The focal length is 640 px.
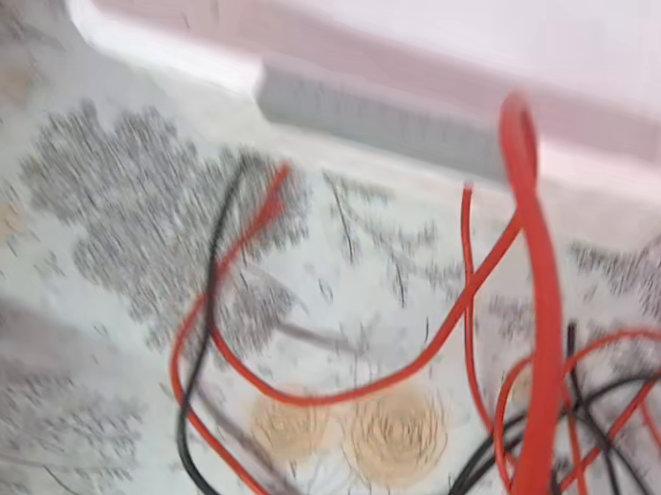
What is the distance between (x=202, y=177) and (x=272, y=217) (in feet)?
0.112

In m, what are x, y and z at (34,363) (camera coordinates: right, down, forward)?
(-0.109, 0.043, 0.277)

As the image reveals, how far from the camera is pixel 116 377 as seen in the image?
0.883 feet

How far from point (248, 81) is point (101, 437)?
0.142m

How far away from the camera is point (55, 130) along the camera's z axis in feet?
1.010

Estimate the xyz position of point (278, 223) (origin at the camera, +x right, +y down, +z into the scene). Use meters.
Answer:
(-0.018, -0.008, 0.278)

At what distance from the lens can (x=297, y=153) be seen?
266 millimetres

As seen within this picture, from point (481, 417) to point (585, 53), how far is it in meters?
0.158

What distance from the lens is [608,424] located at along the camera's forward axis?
228 millimetres

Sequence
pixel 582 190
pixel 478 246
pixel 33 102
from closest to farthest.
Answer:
1. pixel 582 190
2. pixel 478 246
3. pixel 33 102

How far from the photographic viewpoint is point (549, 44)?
0.280 metres

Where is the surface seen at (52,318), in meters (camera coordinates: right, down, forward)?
(-0.104, 0.028, 0.281)

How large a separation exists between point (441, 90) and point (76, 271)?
0.164m

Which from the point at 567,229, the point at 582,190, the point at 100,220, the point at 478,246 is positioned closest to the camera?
the point at 582,190

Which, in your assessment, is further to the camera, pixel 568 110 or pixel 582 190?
pixel 568 110

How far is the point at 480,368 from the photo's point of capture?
0.801 ft

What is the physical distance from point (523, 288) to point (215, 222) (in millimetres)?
129

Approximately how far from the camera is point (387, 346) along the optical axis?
0.833 ft

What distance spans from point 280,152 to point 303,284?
0.051 meters

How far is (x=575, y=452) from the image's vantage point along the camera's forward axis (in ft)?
0.717

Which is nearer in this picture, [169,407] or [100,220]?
[169,407]

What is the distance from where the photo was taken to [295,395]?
10.01 inches

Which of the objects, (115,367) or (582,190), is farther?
(115,367)
